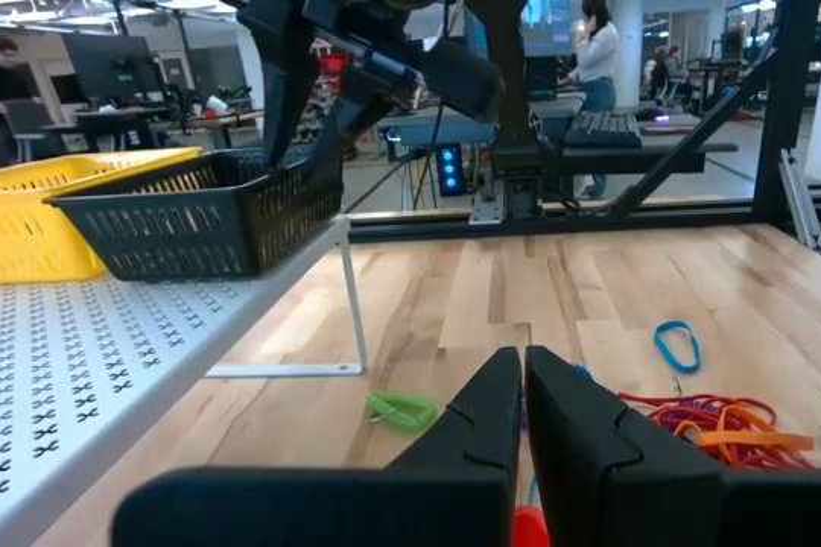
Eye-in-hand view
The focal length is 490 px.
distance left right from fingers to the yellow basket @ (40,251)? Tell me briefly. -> Looks like 0.254 m to the left.
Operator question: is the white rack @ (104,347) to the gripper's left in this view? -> Yes
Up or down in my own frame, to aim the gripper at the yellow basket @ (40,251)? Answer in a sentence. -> The gripper should go down.
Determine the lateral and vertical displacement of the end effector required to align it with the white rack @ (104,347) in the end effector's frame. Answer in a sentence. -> It's 0.173 m to the left and 0.045 m down in the gripper's frame.
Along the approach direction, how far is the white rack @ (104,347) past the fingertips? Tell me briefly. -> Roughly 0.091 m.
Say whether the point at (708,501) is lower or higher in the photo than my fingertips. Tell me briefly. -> In the photo, the point at (708,501) appears lower than the fingertips.
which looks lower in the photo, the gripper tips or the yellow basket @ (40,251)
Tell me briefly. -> In the photo, the gripper tips appear lower than the yellow basket @ (40,251).
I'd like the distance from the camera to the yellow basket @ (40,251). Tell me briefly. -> Close to 0.270 m.
